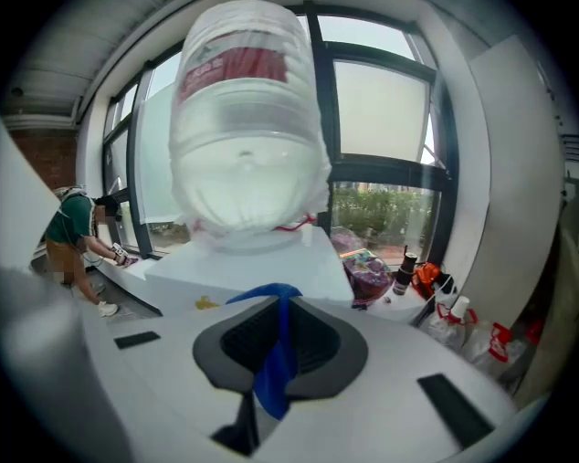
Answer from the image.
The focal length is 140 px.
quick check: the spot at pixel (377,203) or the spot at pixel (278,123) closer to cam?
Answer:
The spot at pixel (278,123).
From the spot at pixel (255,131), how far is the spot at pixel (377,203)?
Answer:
102.0 centimeters.
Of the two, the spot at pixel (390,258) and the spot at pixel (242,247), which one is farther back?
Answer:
The spot at pixel (390,258).
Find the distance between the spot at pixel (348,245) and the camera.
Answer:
94.6 centimeters.
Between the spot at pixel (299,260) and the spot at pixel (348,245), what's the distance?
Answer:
86.7 centimeters.
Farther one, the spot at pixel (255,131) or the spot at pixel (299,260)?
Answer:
The spot at pixel (299,260).
